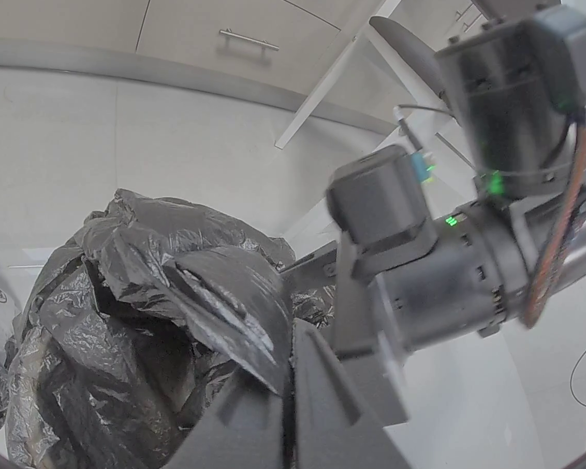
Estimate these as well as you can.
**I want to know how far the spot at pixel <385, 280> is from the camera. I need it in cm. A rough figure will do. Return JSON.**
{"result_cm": 11}

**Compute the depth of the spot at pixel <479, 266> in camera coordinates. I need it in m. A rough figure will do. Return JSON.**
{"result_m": 0.10}

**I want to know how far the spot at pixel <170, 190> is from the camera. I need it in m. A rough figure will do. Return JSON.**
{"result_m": 0.48}

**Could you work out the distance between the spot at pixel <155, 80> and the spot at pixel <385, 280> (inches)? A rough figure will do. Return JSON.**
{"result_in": 27}

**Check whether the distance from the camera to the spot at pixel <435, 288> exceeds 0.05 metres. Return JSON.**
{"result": true}

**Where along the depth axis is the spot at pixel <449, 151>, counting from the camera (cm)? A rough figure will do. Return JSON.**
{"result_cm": 28}

